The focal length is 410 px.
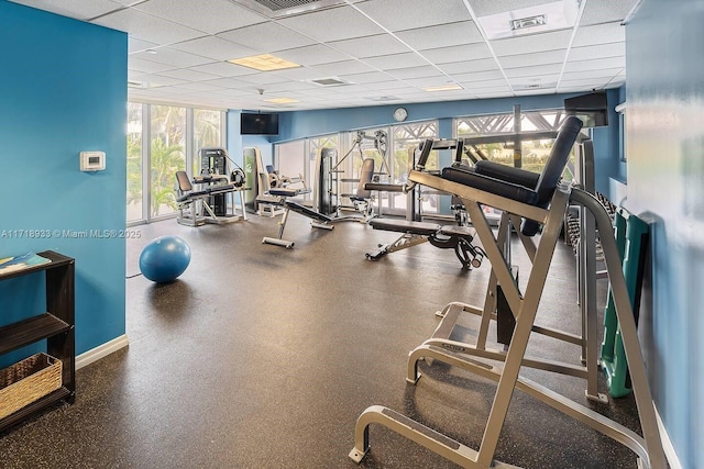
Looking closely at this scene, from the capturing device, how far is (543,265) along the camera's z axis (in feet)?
4.94

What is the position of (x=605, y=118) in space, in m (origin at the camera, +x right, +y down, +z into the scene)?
(1.67, -0.77, 2.67)

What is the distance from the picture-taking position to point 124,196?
2732 mm

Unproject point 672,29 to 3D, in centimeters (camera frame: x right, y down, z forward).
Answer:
(133, -85, 168)

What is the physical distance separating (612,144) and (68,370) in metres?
7.43

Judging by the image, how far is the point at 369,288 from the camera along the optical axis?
4.16m

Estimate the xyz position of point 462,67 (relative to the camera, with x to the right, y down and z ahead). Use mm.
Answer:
(1239, -1875, 4555)

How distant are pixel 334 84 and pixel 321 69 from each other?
1072 millimetres

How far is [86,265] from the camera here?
8.34ft

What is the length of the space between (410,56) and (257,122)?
5.81 m

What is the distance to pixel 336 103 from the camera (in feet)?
26.8

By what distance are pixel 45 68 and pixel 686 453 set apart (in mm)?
3487

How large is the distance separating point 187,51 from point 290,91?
2.79 m

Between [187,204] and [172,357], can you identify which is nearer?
[172,357]

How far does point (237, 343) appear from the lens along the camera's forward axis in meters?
2.89

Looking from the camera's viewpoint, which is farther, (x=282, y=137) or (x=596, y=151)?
(x=282, y=137)

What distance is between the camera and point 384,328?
124 inches

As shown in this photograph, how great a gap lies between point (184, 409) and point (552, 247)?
194 centimetres

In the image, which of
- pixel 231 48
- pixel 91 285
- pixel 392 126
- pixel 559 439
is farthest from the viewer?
pixel 392 126

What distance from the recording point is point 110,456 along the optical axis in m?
1.78

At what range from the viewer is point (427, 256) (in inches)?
217

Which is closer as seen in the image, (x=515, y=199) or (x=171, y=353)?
(x=515, y=199)

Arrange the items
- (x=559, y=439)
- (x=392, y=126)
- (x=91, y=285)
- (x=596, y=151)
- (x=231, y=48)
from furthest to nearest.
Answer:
(x=392, y=126)
(x=596, y=151)
(x=231, y=48)
(x=91, y=285)
(x=559, y=439)
